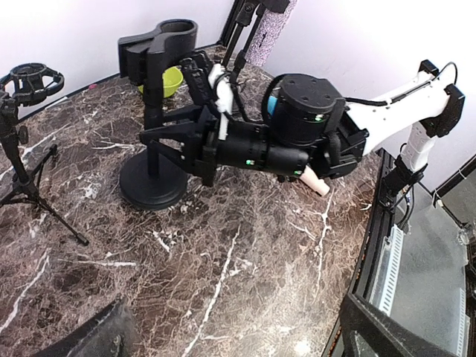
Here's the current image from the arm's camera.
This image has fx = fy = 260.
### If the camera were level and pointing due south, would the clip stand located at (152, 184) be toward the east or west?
East.

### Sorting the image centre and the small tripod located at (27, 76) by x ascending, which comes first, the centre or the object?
The object.

